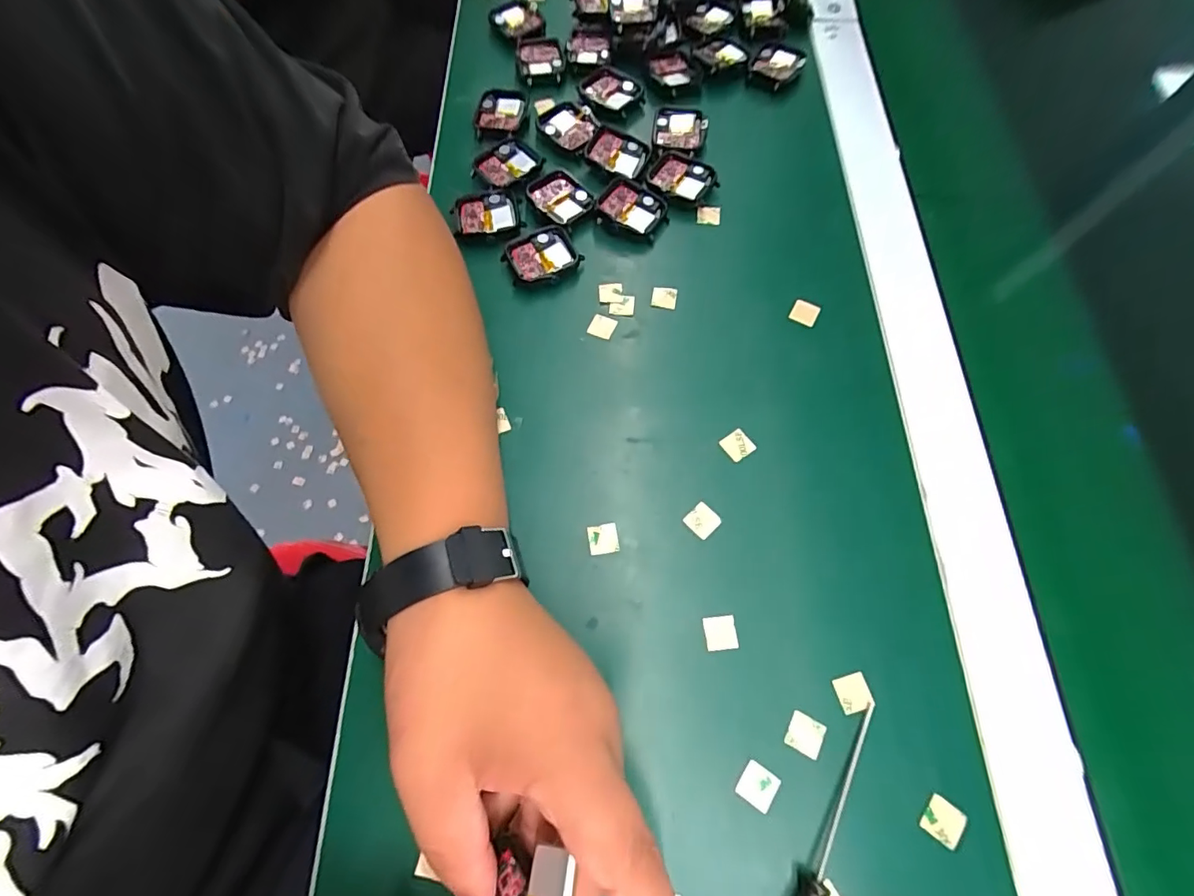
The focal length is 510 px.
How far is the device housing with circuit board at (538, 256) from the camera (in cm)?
33.5
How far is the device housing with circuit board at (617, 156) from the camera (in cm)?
36.6
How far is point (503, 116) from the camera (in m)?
0.38
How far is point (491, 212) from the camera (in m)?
0.34
